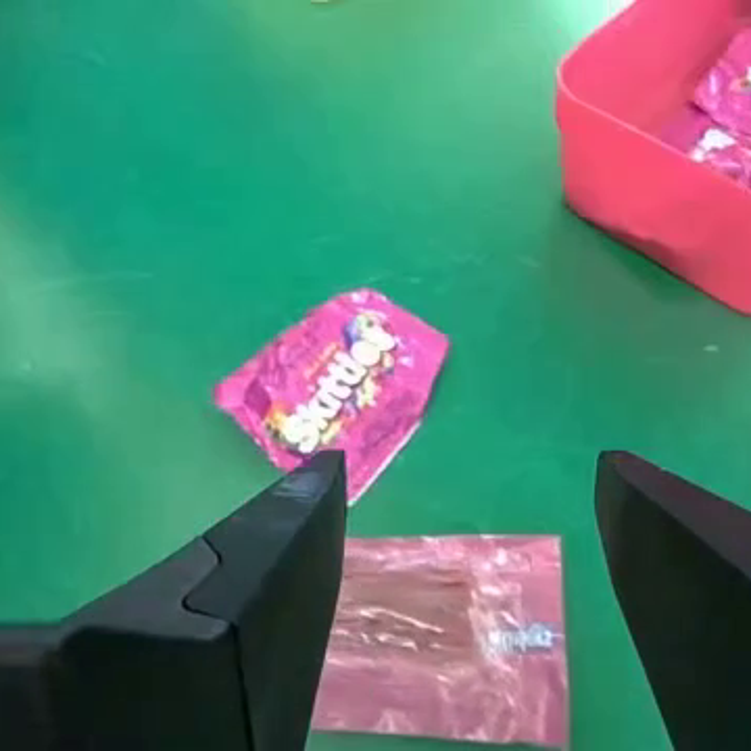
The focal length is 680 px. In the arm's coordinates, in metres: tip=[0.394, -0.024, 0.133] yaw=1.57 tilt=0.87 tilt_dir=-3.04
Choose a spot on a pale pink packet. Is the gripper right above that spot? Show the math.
Pale pink packet: at (449, 606)
Where the gripper would land: (506, 624)
Gap right in the image ≈ -0.019 m
Gap up in the image ≈ 0.007 m
Image right, in the arm's axes = (cos(yaw), sin(yaw)) = (cos(1.57), sin(1.57)) = (0.001, 1.000)
Image up, in the arm's axes = (-sin(yaw), cos(yaw)) = (-1.000, 0.001)
Move = gap right × image right + gap up × image up = -0.019 × (0.001, 1.000) + 0.007 × (-1.000, 0.001) = (-0.007, -0.019) m
New position = tip + move = (0.394, -0.024) + (-0.007, -0.019) = (0.387, -0.043) m
Length of the move = √((-0.007)² + (-0.019)²) = 0.02025 m
Lined up (within 0.02 m)? 0.02025 ≥ 0.02, so no
